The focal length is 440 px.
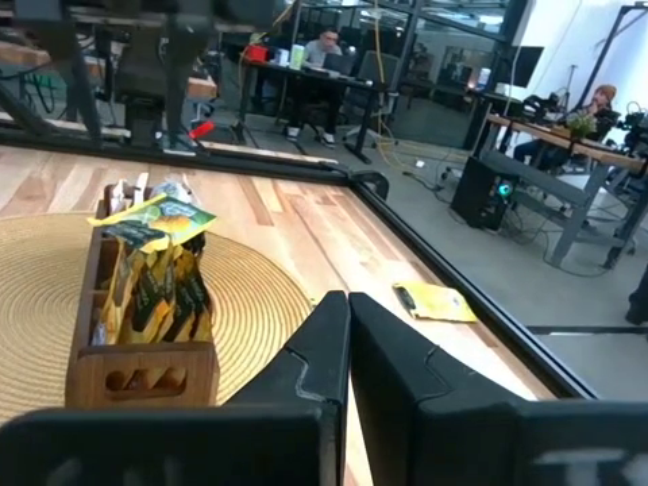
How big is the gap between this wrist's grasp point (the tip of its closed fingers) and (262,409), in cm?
7.5

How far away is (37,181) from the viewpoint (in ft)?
1.742

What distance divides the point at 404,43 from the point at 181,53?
15.884ft

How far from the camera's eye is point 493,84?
407.6 centimetres

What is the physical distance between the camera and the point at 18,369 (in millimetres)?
275

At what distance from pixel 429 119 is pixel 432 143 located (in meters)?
0.283

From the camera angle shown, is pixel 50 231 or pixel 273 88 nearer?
pixel 50 231

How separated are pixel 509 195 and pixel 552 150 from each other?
451mm

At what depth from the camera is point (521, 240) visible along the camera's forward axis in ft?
11.572

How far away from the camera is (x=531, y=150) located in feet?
11.516

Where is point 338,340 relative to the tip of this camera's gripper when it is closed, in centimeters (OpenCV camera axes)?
(-0.5, -0.1, -3.2)

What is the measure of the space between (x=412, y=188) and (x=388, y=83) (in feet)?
4.168

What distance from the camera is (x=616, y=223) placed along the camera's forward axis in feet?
11.176

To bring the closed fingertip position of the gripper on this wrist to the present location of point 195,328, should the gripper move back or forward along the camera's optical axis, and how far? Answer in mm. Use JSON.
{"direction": "forward", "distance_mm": 132}

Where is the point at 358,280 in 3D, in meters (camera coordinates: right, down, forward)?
(0.038, 0.041, 0.493)

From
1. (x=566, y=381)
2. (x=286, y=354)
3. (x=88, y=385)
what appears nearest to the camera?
(x=286, y=354)

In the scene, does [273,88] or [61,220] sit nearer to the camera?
[61,220]

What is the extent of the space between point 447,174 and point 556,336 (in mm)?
2602

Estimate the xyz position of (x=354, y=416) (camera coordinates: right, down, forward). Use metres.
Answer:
(0.021, 0.122, 0.308)

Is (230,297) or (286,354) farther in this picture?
(230,297)

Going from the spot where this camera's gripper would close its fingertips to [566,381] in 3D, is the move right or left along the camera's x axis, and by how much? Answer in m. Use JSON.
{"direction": "right", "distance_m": 0.200}

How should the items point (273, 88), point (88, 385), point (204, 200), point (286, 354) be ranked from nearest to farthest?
point (286, 354), point (88, 385), point (204, 200), point (273, 88)

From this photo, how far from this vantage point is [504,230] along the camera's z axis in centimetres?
359.3

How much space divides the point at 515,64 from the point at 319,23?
73.72 inches

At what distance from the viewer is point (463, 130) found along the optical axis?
5.113 meters

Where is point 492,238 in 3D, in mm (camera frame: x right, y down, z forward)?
(1301, -37, 3426)

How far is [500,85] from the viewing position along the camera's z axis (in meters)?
3.923
